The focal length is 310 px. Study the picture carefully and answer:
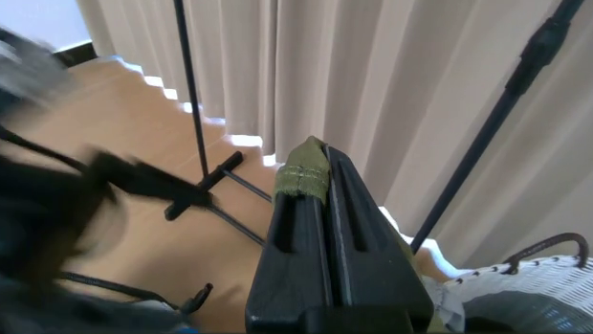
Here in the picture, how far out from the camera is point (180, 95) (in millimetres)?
1354

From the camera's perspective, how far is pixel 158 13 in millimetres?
1089

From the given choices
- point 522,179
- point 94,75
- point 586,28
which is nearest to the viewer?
point 586,28

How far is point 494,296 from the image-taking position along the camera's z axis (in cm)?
64.0

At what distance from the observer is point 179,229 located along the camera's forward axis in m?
1.021

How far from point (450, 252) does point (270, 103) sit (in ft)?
2.530

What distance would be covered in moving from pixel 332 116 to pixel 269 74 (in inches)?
9.87

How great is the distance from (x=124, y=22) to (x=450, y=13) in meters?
1.176

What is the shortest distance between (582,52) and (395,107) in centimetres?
38.0

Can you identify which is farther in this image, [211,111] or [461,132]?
[211,111]

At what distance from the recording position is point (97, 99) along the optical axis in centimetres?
143.4

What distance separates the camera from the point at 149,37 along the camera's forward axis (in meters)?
1.221

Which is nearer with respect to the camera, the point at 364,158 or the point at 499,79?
the point at 499,79

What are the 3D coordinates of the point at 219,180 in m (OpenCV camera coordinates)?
(-0.280, 0.050, 1.155)

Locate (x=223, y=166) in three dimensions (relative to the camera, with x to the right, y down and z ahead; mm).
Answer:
(-272, -3, 1183)

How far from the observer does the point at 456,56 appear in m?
0.680

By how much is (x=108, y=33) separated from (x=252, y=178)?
0.910 metres

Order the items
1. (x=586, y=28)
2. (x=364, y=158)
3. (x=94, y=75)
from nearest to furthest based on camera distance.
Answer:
(x=586, y=28) < (x=364, y=158) < (x=94, y=75)

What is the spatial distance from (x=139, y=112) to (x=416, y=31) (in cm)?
118.0

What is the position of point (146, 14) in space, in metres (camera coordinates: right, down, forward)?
(-0.524, -0.535, 1.101)

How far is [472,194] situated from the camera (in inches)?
34.90

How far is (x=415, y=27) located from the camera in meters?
0.695
